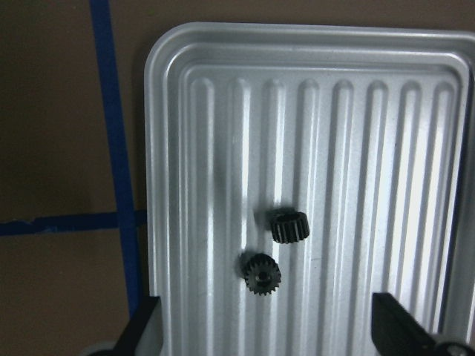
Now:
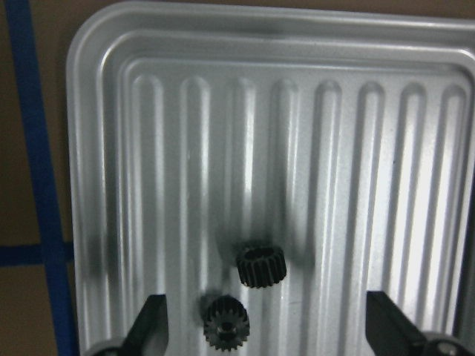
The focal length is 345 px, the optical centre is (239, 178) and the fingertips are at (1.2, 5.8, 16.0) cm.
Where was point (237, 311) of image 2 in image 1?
[271, 263]
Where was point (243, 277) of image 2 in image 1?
[275, 235]
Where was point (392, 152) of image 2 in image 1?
[394, 137]
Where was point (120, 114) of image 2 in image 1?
[180, 109]
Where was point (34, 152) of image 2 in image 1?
[113, 139]
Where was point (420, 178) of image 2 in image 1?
[416, 157]
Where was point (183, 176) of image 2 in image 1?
[229, 157]
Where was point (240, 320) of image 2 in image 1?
[273, 269]
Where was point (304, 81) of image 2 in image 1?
[324, 81]
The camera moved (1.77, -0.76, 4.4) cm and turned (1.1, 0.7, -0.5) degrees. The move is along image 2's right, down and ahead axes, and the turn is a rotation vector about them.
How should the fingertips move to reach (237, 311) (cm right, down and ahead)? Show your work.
In image 1: (271, 263)
Lens distortion: small
With the camera's turn undone = (271, 263) rotated by (-1.1, -0.7, 0.5) degrees = (266, 270)
Shift in y = 270 - 311 = -41 px
Pixels from centre = 270 - 178 = 92 px
Depth = (focal length × move down - pixels from centre × move ahead) / shift = (345 × (-0.76) - 92 × 4.4) / (-41) = (-262.2 - 404.8) / (-41) = -667 / (-41) = 16.3 cm
Right of the camera = (x - centre x) × depth / focal length = (237 - 239) × 16.3 / 345 = -0.1 cm
Down from the camera = (y - centre y) × depth / focal length = (311 - 178) × 16.3 / 345 = 6.3 cm
Offset = (right, down, depth) - fingertips = (-0.1, 6.3, 16.3) - (1.2, 5.8, 16.0) = (-1.3, 0.5, 0.3) cm
Is that point where the fingertips would close? yes
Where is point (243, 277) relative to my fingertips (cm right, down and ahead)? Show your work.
In image 1: (275, 235)
Lens distortion: small
With the camera's turn undone = (275, 235) rotated by (-1.1, -0.7, 0.5) degrees = (270, 242)
Shift in y = 242 - 277 = -35 px
Pixels from centre = 242 - 178 = 64 px
Depth = (focal length × move down - pixels from centre × move ahead) / shift = (345 × (-0.76) - 64 × 4.4) / (-35) = (-262.2 - 281.6) / (-35) = -543.8 / (-35) = 15.5 cm
Right of the camera = (x - centre x) × depth / focal length = (243 - 239) × 15.5 / 345 = 0.2 cm
Down from the camera = (y - centre y) × depth / focal length = (277 - 178) × 15.5 / 345 = 4.4 cm
Offset = (right, down, depth) - fingertips = (0.2, 4.4, 15.5) - (1.2, 5.8, 16.0) = (-1.0, -1.4, -0.5) cm
Is that point where the fingertips would close? maybe
